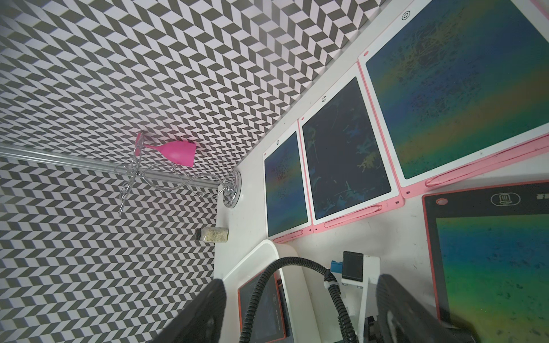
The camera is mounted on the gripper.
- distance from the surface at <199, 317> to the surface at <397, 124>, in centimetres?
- Roughly 31.8 cm.
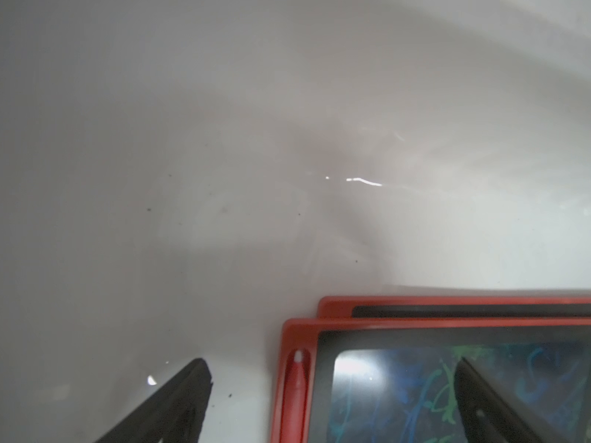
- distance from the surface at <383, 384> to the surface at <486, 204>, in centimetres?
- Roughly 10.7 cm.
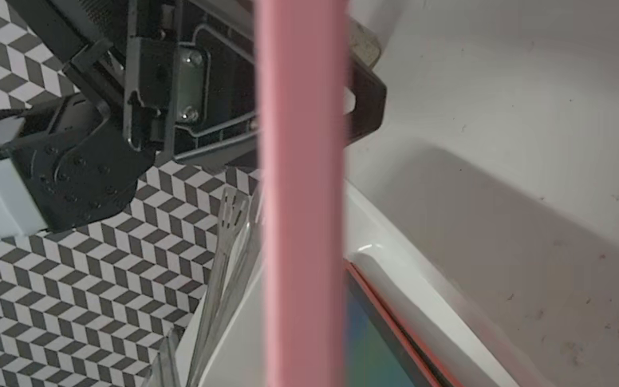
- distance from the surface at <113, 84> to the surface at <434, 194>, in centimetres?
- Roughly 21.2 cm.
